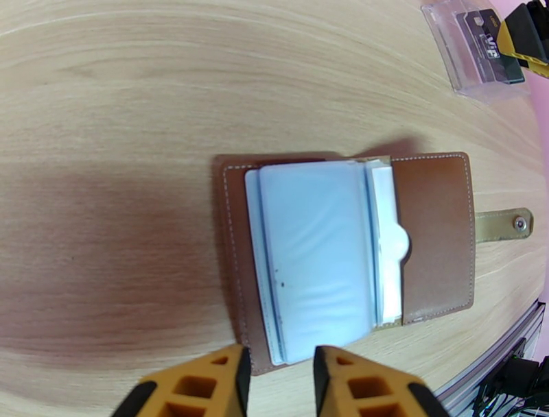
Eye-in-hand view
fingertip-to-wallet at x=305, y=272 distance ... 49 mm
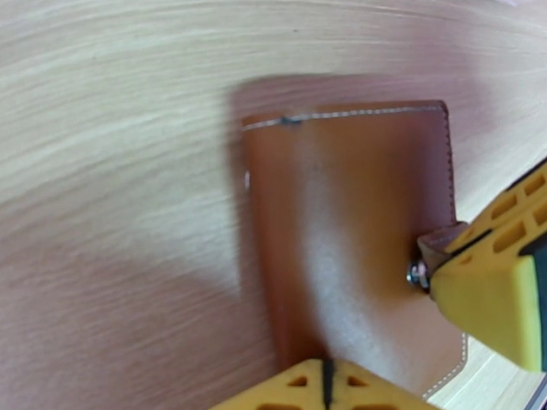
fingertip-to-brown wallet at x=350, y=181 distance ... 53 mm
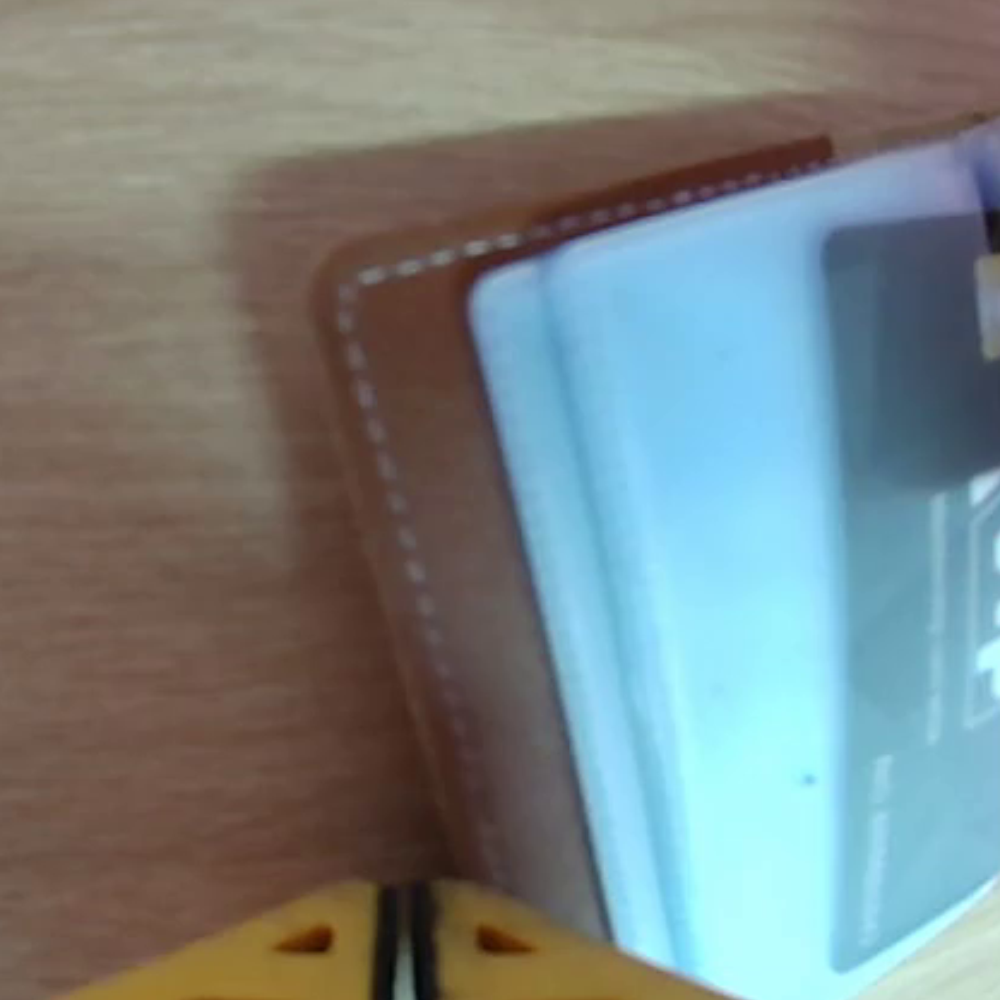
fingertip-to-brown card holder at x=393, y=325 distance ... 57 mm
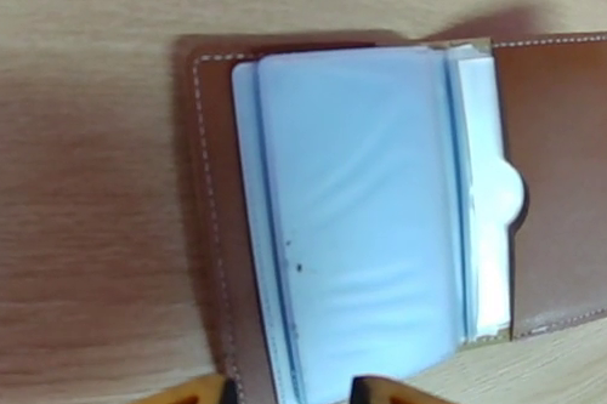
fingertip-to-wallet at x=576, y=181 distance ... 119 mm
